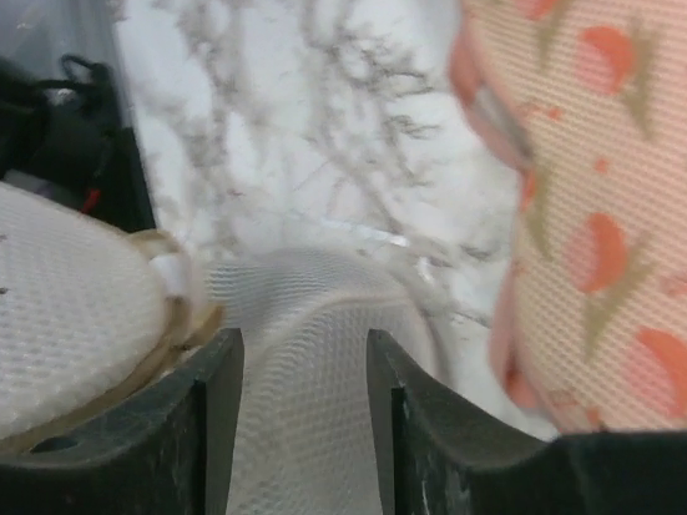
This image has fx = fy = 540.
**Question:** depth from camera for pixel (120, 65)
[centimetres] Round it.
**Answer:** 49 cm

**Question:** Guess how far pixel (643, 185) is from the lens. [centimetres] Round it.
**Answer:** 19 cm

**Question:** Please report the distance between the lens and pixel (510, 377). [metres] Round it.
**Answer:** 0.24 m

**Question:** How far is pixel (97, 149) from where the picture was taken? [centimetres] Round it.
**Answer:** 44 cm

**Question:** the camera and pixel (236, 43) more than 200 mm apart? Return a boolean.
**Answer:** true

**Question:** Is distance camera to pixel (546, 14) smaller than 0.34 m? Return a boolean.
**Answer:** true

